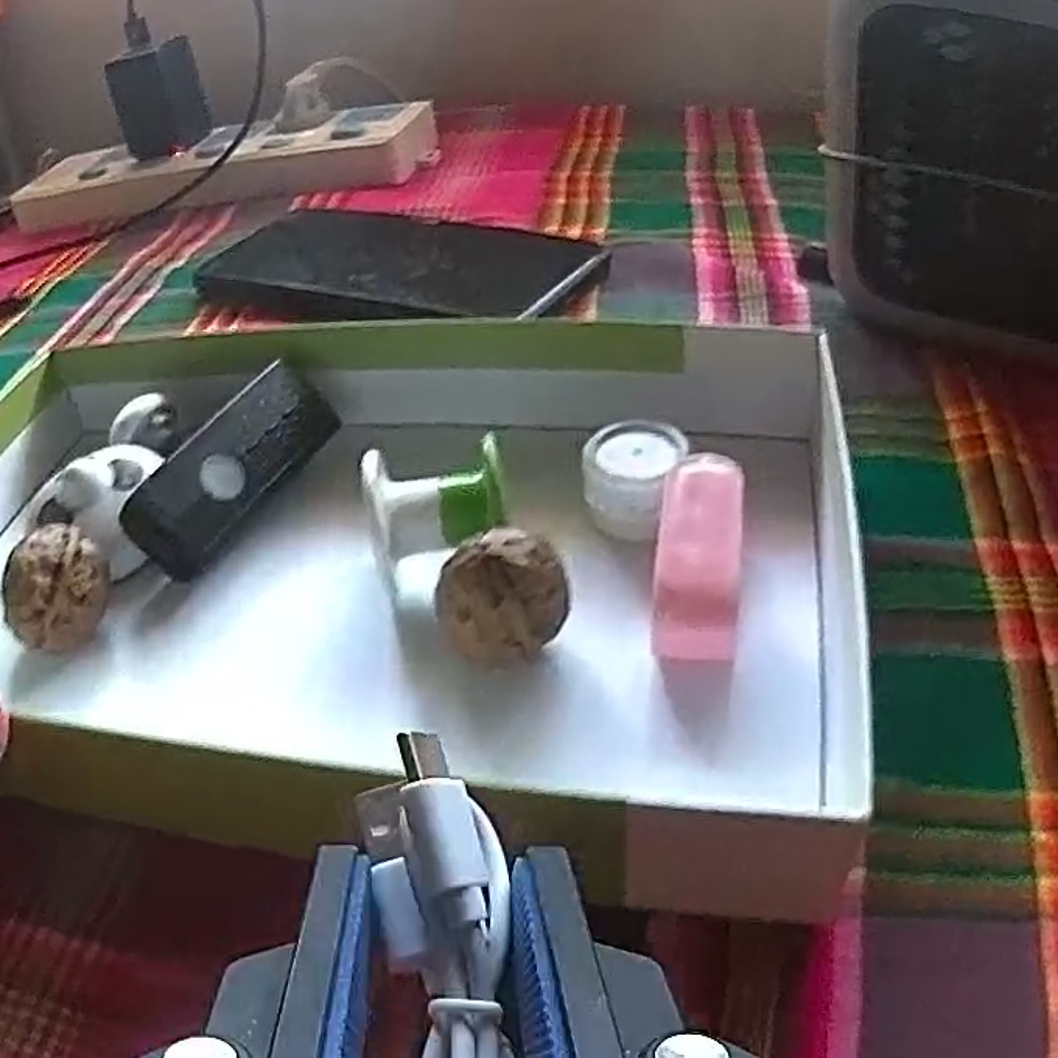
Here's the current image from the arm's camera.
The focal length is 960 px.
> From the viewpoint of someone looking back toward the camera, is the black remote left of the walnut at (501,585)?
No
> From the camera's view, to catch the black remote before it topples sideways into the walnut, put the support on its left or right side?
Right
